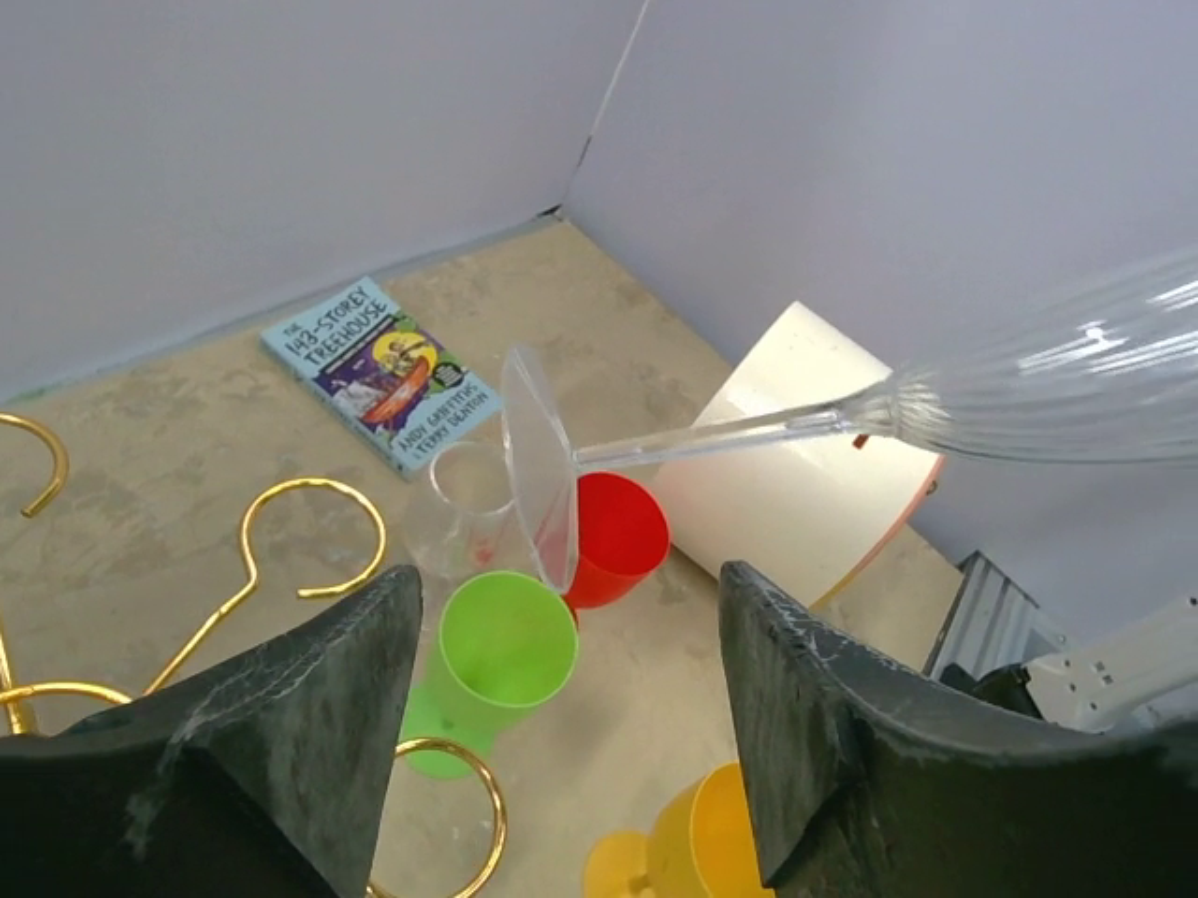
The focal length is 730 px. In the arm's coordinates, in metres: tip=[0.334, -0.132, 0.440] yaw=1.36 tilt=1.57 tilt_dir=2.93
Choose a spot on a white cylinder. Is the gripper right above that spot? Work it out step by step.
White cylinder: at (805, 509)
Where the gripper would land: below the picture
Gap right in the picture ~ 0.269 m
Gap up in the picture ~ 0.260 m
Picture right, in the arm's axes = (cos(yaw), sin(yaw)) = (cos(1.36), sin(1.36)) = (0.209, 0.978)
Picture up, in the arm's axes = (-sin(yaw), cos(yaw)) = (-0.978, 0.209)
Move = gap right * picture right + gap up * picture up = 0.269 * (0.209, 0.978) + 0.260 * (-0.978, 0.209) = (-0.198, 0.317) m
Target = tip + move = (0.334, -0.132) + (-0.198, 0.317) = (0.136, 0.185) m
Length of the move = sqrt((-0.198)**2 + 0.317**2) = 0.374 m
Lined up (within 0.02 m)? 0.374 >= 0.02, so no
